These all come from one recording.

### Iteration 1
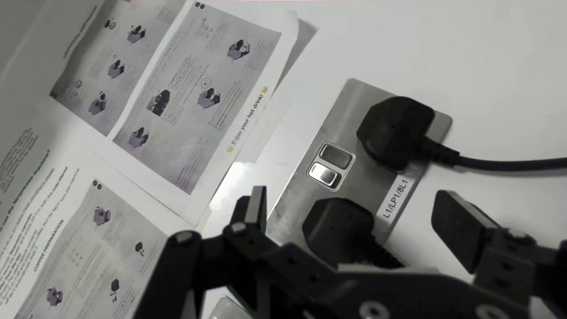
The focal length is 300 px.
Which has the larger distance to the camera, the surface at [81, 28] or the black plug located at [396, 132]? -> surface at [81, 28]

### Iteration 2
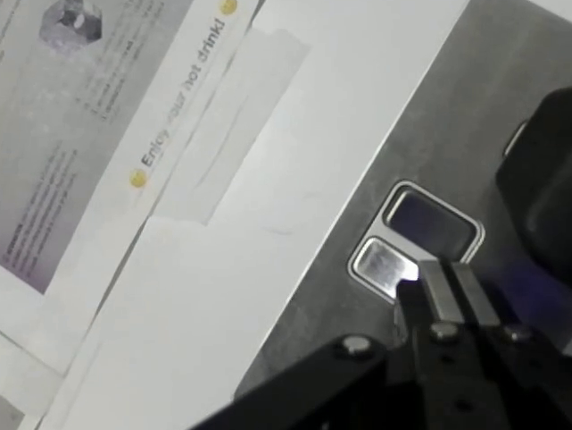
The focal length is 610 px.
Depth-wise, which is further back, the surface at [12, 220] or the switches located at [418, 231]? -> surface at [12, 220]

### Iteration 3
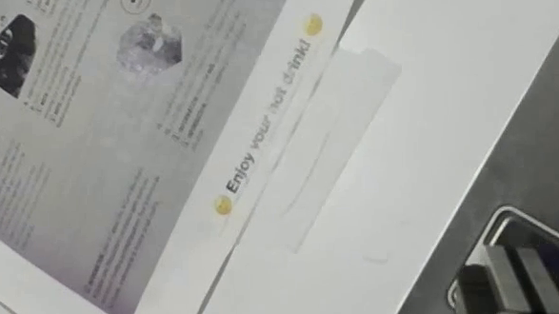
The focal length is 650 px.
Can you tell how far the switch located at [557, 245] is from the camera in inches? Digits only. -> 6.6
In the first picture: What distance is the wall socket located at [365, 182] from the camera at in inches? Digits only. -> 9.2
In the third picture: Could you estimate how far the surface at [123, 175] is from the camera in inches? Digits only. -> 8.9
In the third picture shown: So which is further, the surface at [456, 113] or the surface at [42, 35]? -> surface at [42, 35]
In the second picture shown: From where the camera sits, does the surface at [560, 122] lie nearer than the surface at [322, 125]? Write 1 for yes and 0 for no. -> 1
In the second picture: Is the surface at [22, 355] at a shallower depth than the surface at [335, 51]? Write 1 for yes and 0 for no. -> 0
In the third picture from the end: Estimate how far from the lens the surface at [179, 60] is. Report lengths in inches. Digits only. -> 12.4
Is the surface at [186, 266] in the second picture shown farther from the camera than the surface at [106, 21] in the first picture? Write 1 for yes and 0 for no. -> 0
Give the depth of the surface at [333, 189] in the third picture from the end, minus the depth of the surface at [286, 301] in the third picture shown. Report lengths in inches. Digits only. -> 1.6
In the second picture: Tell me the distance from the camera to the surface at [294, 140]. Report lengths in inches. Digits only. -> 7.4
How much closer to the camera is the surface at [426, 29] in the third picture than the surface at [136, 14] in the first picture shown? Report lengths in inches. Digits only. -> 6.5
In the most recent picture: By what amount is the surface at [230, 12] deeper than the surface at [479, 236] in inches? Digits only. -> 1.4
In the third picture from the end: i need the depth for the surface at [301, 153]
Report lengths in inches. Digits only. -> 10.1
